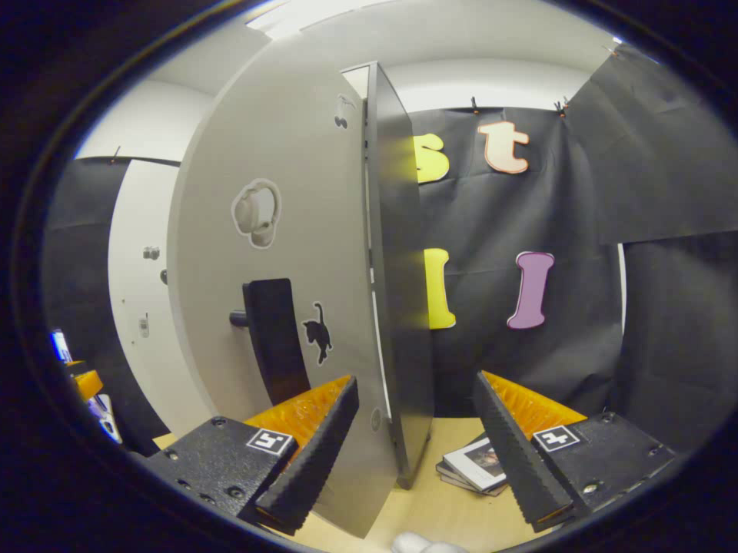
line length point column 583, row 150 to point column 442, row 322 (inches)	35.7
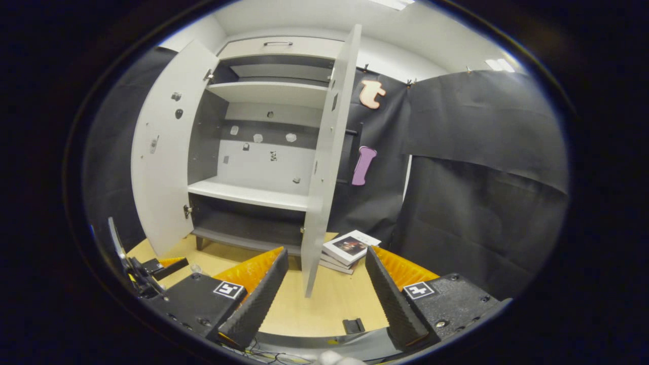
line length point column 426, row 244 to point column 307, row 160 (inches)	33.8
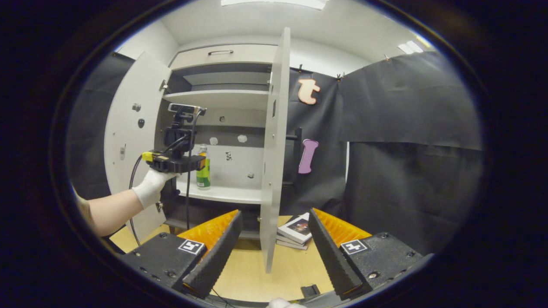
line length point column 321, row 149 to point column 223, row 97 (inches)	32.4
